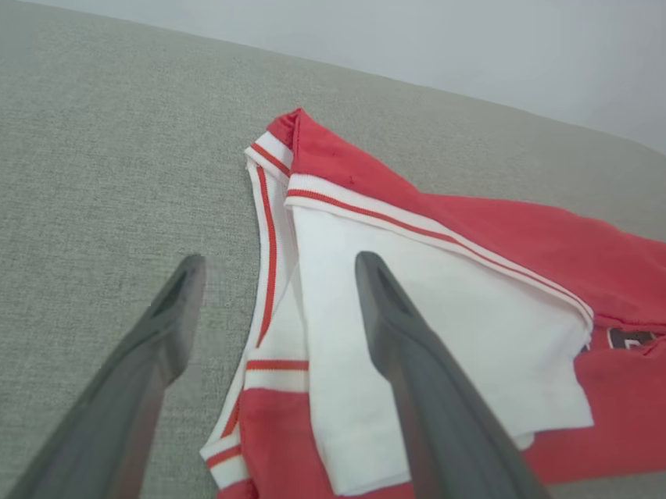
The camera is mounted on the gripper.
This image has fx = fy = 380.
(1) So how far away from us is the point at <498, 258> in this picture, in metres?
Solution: I'd say 0.214 m.
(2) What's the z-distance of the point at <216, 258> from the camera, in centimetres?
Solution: 17.6 cm or so.
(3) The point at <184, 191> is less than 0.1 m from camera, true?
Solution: no
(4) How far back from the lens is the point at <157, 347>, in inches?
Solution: I'd estimate 2.9 in.
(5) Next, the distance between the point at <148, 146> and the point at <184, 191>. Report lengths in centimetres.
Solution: Around 4.1 cm, point to point.
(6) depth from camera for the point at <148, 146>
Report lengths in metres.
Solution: Roughly 0.206 m from the viewpoint.
